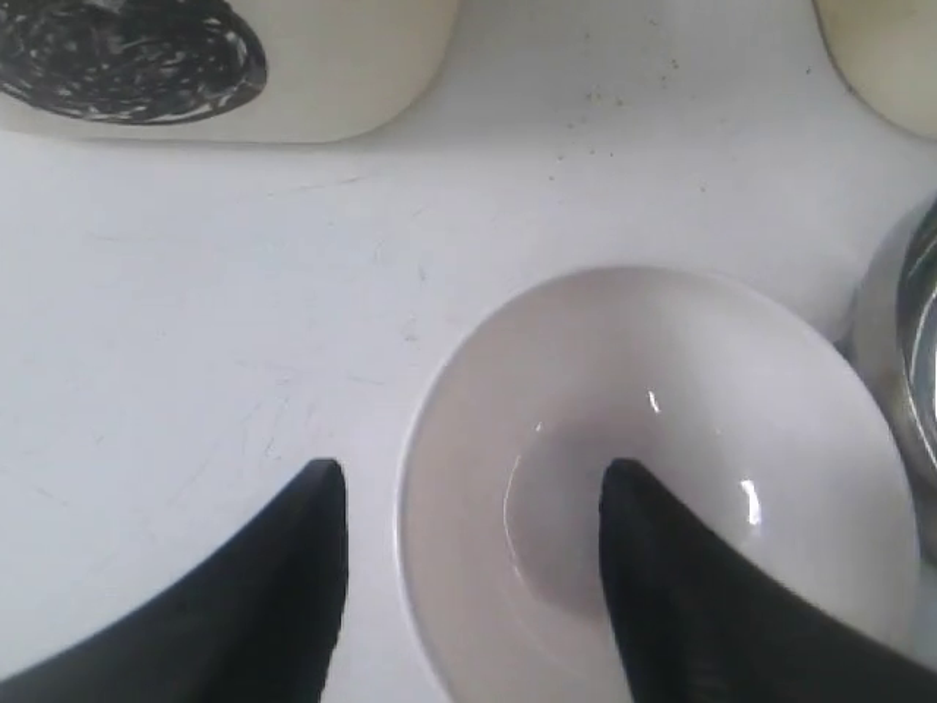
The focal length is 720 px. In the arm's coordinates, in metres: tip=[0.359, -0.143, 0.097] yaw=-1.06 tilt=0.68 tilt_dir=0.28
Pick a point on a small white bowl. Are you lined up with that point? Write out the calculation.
Small white bowl: pixel (678, 372)
Where the gripper would land if it went straight down: (441, 519)
Offset right in the image: about 0.067 m
Offset up in the image: about 0.039 m
Image right, in the arm's axes = (cos(yaw), sin(yaw)) = (cos(-1.06), sin(-1.06)) = (0.489, -0.872)
Image up, in the arm's axes = (-sin(yaw), cos(yaw)) = (0.872, 0.489)
Move = offset right * image right + offset up * image up = 0.067 * (0.489, -0.872) + 0.039 * (0.872, 0.489) = (0.067, -0.039) m
Target = tip + move = (0.359, -0.143) + (0.067, -0.039) = (0.426, -0.182) m
Distance to move = sqrt(0.067^2 + (-0.039)^2) = 0.078 m
Lined up (within 0.02 m)? 0.078 >= 0.02, so no
